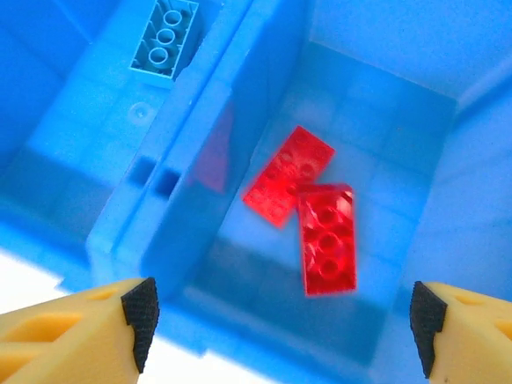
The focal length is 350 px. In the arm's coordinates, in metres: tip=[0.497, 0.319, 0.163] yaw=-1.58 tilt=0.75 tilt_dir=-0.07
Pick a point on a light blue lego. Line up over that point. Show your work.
Light blue lego: pixel (165, 35)
Where the gripper would land: (272, 281)
Offset right in the picture ≈ -0.081 m
Offset up in the picture ≈ 0.169 m
Picture right, in the arm's axes = (cos(yaw), sin(yaw)) = (cos(-1.58), sin(-1.58)) = (-0.009, -1.000)
Picture up, in the arm's axes = (-sin(yaw), cos(yaw)) = (1.000, -0.009)
Move = offset right × picture right + offset up × picture up = -0.081 × (-0.009, -1.000) + 0.169 × (1.000, -0.009) = (0.170, 0.079) m
Target = tip + move = (0.497, 0.319) + (0.170, 0.079) = (0.667, 0.398) m
Distance to move = √(0.170² + 0.079²) = 0.187 m
Lined up before the move (within 0.02 m)? 0.187 ≥ 0.02, so no
